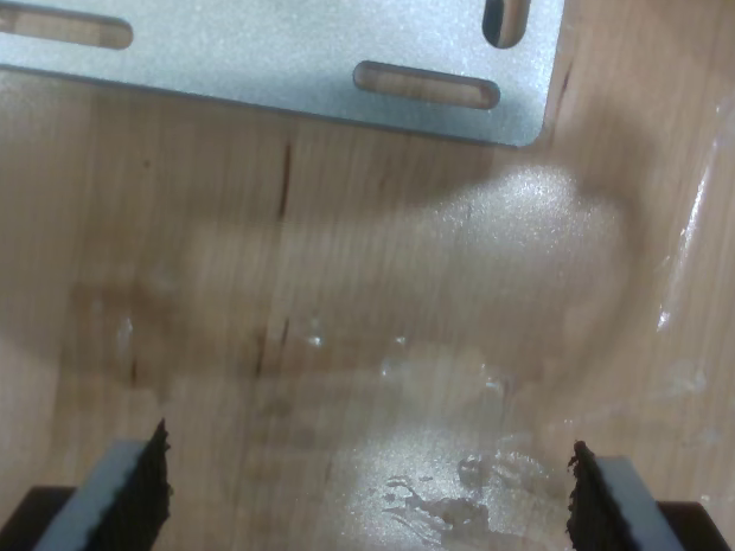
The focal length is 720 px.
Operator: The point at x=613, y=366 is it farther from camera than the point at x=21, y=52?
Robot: Yep.
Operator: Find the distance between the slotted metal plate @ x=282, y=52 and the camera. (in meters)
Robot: 0.151
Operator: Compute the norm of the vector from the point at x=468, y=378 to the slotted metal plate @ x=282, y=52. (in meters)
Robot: 0.084
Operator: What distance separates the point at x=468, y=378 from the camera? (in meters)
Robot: 0.170
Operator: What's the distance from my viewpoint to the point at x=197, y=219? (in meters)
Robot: 0.161
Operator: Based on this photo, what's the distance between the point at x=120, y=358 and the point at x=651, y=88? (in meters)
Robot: 0.133
